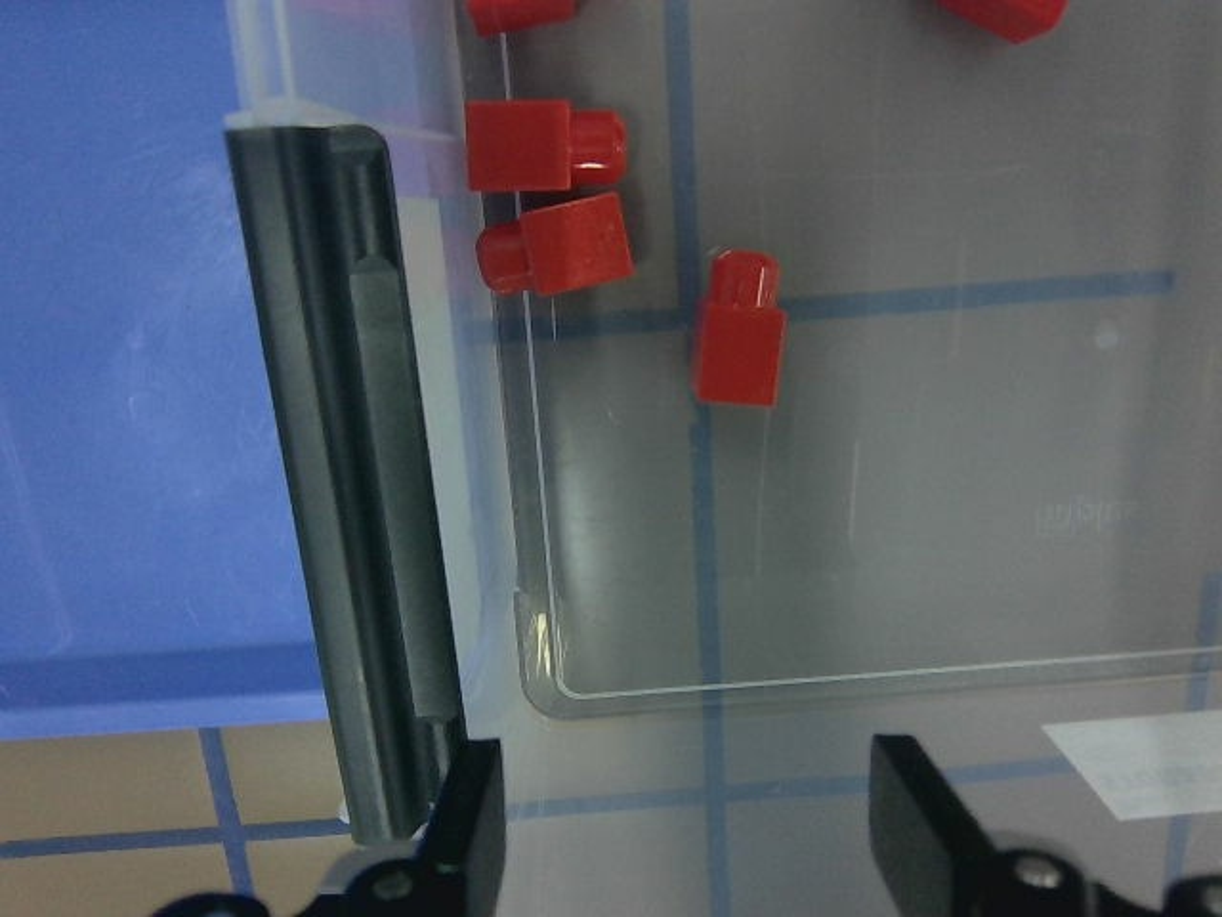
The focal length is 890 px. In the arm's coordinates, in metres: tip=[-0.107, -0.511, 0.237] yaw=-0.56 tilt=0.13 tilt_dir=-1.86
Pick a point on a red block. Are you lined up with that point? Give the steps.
Red block: pixel (739, 333)
Where the gripper would land: (628, 467)
Offset right in the image ≈ 0.042 m
Offset up in the image ≈ 0.062 m
Image right, in the arm's axes = (cos(yaw), sin(yaw)) = (cos(-0.56), sin(-0.56)) = (0.847, -0.531)
Image up, in the arm's axes = (-sin(yaw), cos(yaw)) = (0.531, 0.847)
Move = offset right · image right + offset up · image up = 0.042 · (0.847, -0.531) + 0.062 · (0.531, 0.847) = (0.068, 0.030) m
Goal = tip + move = (-0.107, -0.511) + (0.068, 0.030) = (-0.039, -0.481) m
Distance to move = √(0.068² + 0.030²) = 0.074 m
Lined up (within 0.02 m)? 0.074 ≥ 0.02, so no
